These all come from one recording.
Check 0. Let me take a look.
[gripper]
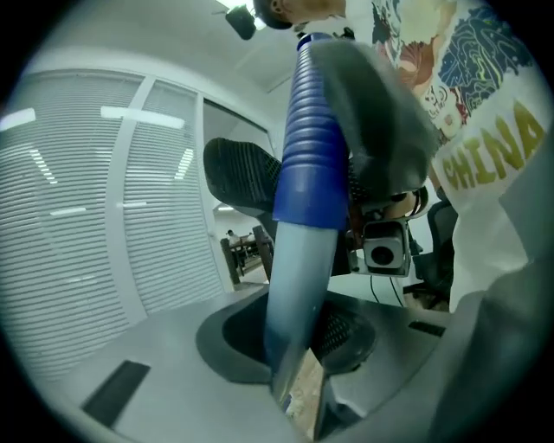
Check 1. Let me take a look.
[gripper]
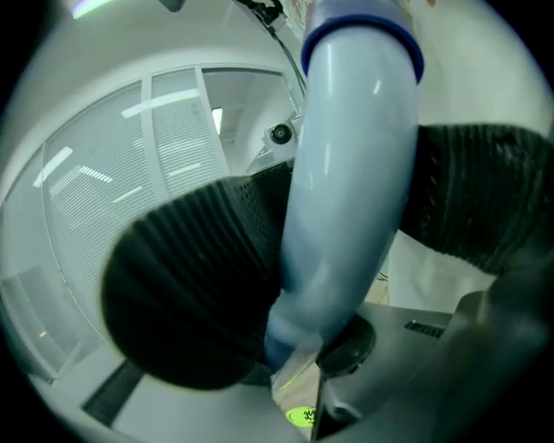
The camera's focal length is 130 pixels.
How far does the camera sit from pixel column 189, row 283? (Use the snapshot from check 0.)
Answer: about 0.536 m
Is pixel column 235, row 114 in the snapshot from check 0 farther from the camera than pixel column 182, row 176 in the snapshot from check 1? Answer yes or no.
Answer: yes
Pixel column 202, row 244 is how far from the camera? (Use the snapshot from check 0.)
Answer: about 0.641 m
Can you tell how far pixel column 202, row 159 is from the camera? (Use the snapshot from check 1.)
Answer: about 0.810 m
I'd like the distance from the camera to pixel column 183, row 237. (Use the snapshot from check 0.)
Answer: about 0.570 m
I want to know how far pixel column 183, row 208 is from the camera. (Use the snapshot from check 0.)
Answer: about 0.602 m
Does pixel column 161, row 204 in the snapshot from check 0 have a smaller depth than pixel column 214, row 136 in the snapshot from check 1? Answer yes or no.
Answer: yes
